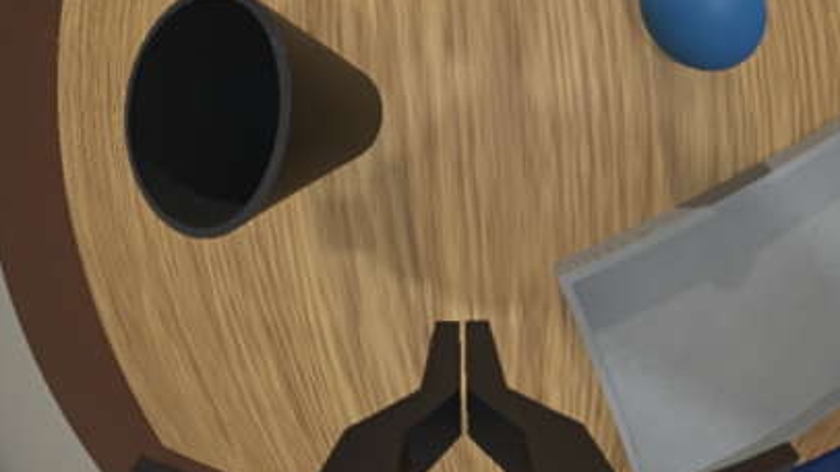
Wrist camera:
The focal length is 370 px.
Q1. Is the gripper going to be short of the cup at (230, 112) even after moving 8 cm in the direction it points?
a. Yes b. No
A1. b

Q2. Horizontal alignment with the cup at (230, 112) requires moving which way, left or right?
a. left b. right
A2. a

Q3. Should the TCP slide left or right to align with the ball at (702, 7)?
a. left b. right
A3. b

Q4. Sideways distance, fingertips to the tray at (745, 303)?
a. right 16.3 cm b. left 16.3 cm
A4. a

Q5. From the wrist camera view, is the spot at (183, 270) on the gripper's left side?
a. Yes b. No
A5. a

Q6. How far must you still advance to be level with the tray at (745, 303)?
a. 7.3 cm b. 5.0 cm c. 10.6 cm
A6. b

